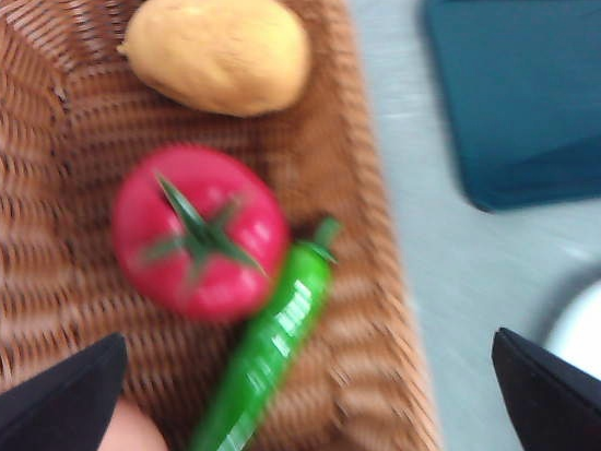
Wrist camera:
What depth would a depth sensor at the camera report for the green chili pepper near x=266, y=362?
24.6 centimeters
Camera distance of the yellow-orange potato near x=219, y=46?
24.4 centimeters
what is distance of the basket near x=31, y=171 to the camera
25.5 centimeters
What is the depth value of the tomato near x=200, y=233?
21.6 centimeters
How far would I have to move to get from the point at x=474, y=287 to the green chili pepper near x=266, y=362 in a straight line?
14.7 centimeters
